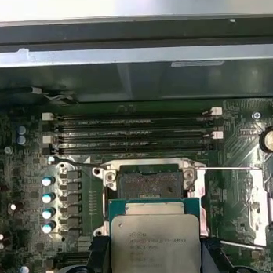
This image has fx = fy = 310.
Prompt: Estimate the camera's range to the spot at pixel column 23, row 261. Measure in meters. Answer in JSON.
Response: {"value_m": 0.279}

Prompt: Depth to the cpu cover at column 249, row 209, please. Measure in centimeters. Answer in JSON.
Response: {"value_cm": 27.9}

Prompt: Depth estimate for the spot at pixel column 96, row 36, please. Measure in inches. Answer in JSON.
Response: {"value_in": 5.4}

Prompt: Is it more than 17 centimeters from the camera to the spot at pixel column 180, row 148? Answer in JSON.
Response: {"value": true}

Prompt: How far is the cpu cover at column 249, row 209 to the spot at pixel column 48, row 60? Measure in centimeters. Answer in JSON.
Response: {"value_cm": 22.2}

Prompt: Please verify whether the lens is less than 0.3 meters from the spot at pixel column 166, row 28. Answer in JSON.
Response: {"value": true}

